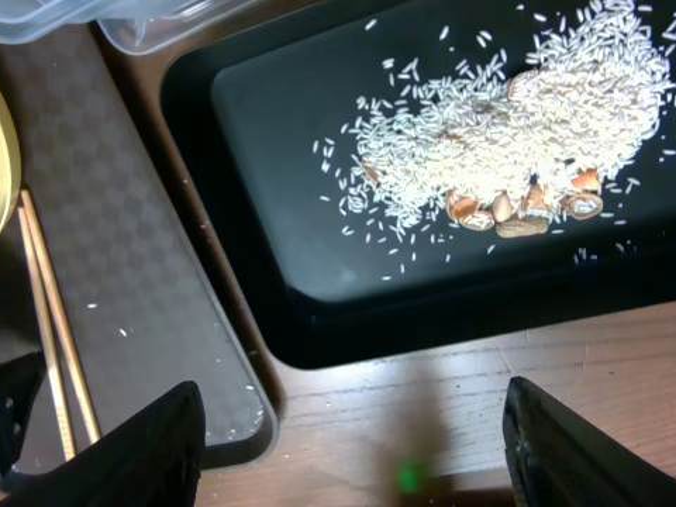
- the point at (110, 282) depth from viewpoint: 0.320 meters
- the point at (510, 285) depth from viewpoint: 0.280 meters
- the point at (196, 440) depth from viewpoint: 0.092 meters
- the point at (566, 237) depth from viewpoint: 0.264 meters
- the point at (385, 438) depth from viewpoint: 0.350 meters
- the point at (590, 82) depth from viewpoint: 0.226 meters
